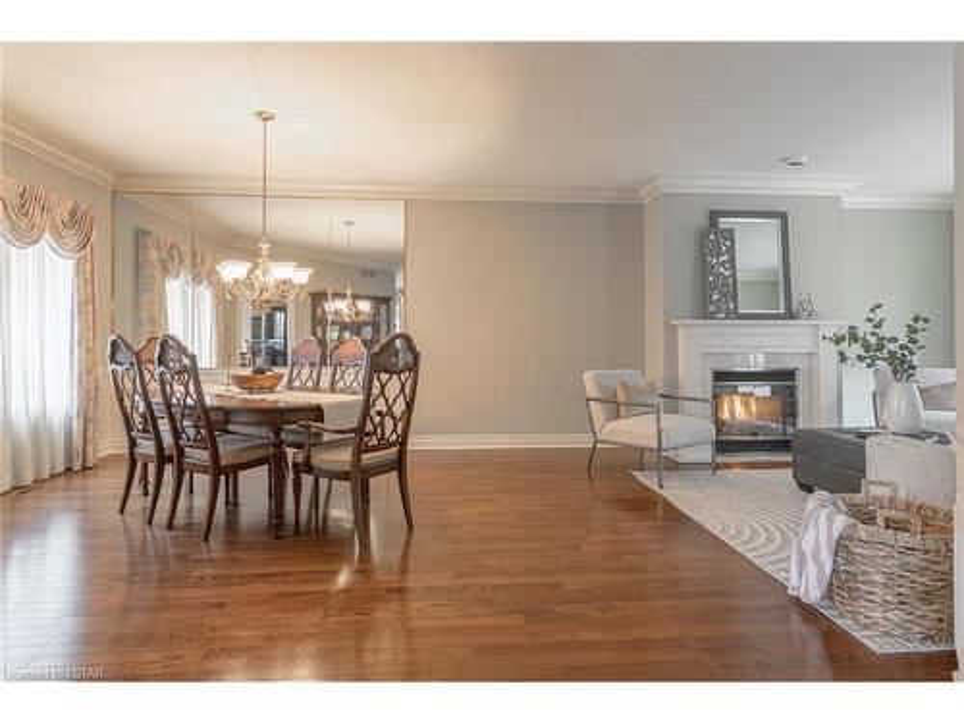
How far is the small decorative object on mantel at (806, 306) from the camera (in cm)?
591.8
